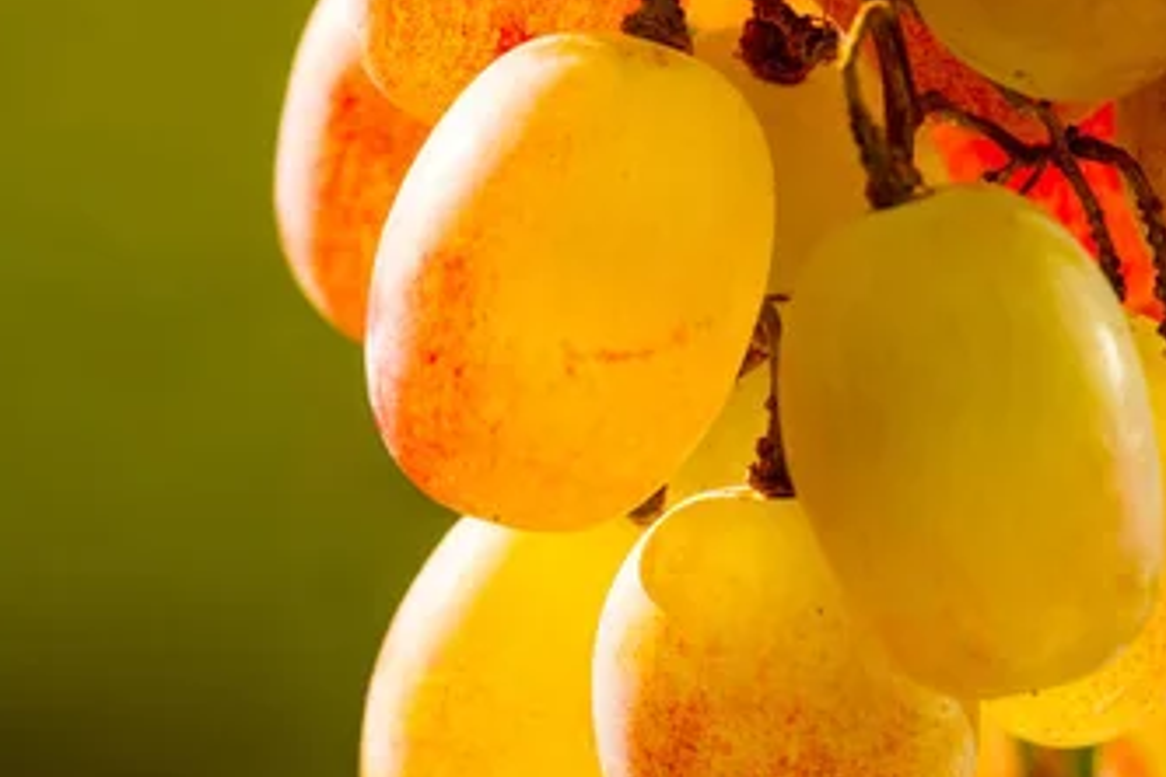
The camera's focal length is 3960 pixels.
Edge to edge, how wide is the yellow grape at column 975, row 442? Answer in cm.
1.6 centimetres
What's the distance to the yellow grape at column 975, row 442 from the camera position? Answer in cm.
17.3 centimetres
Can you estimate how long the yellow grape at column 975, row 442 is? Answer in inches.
0.9 inches
